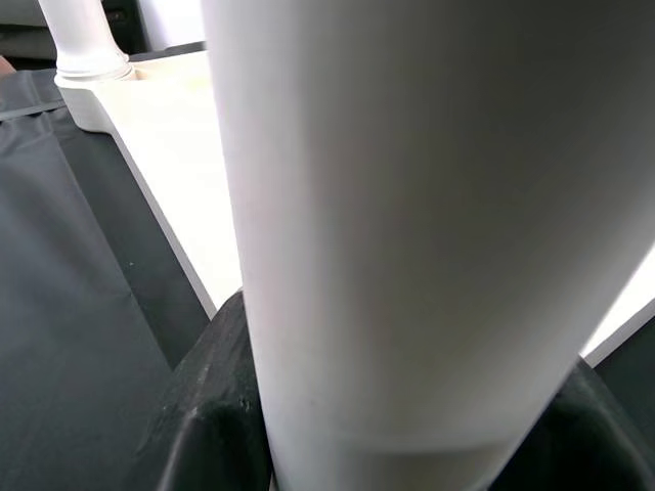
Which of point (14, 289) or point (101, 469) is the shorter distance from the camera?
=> point (101, 469)
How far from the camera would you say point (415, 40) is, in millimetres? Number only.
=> 37
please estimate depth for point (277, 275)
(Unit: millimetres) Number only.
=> 55
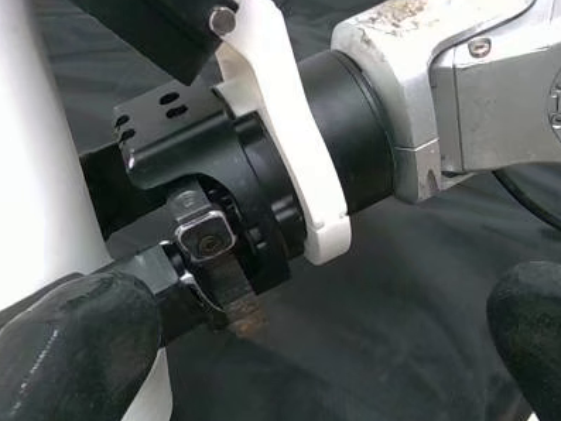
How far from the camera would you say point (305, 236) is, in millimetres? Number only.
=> 154
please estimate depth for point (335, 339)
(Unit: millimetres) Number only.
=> 258
